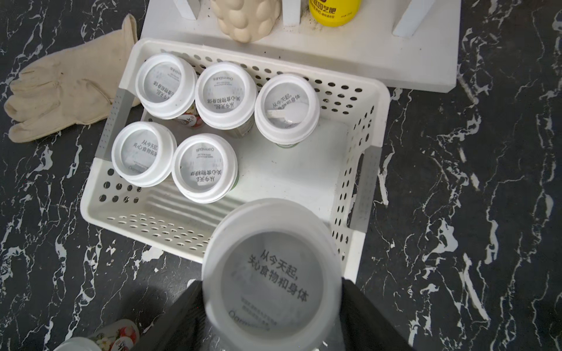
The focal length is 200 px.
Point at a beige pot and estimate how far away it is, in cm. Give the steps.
Location: (246, 18)
Opposite edges: (217, 21), (275, 21)
Span in the image = 275 - 217 = 58 px
Actual span ~ 8.0 cm
Depth = focal length * actual span / span in the image = 200 * 8.0 / 58 = 27.6 cm
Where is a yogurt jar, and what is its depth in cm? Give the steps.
Location: (225, 87)
Opposite edges: (195, 96), (254, 102)
Span in the image = sqrt((254 - 195)**2 + (102 - 96)**2) = 59 px
Actual span ~ 6.6 cm
Depth = focal length * actual span / span in the image = 200 * 6.6 / 59 = 22.4 cm
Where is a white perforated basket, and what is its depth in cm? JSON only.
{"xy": [323, 174], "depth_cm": 27.5}
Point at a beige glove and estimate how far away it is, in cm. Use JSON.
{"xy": [65, 88], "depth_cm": 32.6}
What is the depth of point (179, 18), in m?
0.312
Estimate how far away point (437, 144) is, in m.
0.268
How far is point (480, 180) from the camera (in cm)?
25.8
